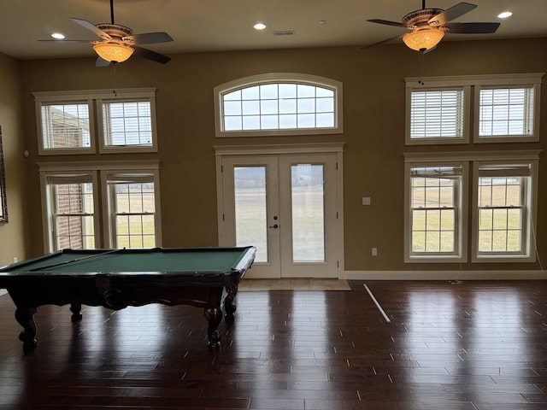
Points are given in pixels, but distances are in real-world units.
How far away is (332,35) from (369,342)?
413 cm

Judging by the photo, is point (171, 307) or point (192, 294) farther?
point (171, 307)

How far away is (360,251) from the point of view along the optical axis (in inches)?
223

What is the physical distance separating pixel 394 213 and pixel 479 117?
196 centimetres

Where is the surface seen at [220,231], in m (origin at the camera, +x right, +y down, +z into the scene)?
(-0.87, 0.44, 5.72)

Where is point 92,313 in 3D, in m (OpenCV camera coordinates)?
(-2.24, 1.34, 4.30)

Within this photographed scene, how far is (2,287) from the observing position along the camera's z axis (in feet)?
10.3

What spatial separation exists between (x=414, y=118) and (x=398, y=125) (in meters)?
0.29

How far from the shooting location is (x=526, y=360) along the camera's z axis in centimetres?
301

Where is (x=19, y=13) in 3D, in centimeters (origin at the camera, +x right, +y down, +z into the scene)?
(-304, -229, 416)

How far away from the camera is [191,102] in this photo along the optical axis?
5.60 metres

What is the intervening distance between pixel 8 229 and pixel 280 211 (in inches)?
166

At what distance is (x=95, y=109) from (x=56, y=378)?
4.28m

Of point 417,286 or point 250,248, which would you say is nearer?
point 250,248

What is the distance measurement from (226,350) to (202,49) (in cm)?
441

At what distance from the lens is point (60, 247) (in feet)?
19.3

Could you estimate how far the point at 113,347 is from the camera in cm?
339

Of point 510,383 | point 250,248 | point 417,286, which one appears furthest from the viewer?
point 417,286

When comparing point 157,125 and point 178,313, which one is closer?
point 178,313

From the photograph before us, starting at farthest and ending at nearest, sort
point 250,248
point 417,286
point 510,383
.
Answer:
point 417,286, point 250,248, point 510,383

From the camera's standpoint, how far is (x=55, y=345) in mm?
3449

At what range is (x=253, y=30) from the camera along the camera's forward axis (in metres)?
4.80

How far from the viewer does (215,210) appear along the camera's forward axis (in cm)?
571
